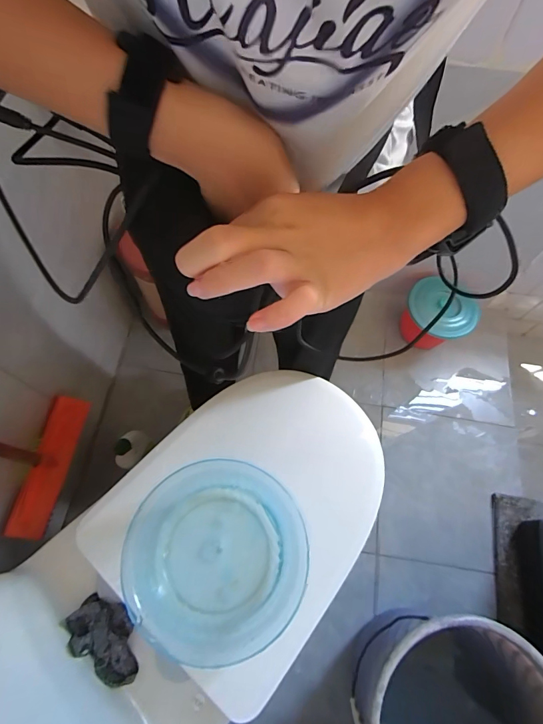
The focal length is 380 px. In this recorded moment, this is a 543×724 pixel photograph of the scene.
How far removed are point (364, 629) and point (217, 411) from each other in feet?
2.321

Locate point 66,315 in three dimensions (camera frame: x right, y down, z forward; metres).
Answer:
(-0.455, -0.104, 0.850)

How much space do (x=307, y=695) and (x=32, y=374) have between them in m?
0.939

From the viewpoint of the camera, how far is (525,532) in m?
1.001

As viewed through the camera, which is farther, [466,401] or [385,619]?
[466,401]

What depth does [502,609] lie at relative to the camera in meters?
0.948

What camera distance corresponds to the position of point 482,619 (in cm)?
70.1

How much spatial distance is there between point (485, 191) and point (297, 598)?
1.584 feet

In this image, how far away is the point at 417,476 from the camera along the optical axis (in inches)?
43.31

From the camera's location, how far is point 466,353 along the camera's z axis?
1.262 metres

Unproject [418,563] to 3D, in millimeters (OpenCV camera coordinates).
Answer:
(390, 536, 1015)

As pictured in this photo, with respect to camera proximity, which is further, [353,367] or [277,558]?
[353,367]

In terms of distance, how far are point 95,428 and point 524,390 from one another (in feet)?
4.766

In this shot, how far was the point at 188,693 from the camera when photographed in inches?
21.94

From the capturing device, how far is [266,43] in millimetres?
170

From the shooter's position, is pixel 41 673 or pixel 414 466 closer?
pixel 41 673

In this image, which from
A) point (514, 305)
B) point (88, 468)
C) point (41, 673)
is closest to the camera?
point (41, 673)

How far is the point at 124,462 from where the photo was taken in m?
0.868

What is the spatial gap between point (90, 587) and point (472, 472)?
0.982 metres

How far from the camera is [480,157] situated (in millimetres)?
200

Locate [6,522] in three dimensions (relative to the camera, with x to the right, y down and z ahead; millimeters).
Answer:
(-508, 309, 735)

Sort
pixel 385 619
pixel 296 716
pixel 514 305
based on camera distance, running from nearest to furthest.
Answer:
pixel 296 716
pixel 385 619
pixel 514 305

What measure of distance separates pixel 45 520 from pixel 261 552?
0.490 m
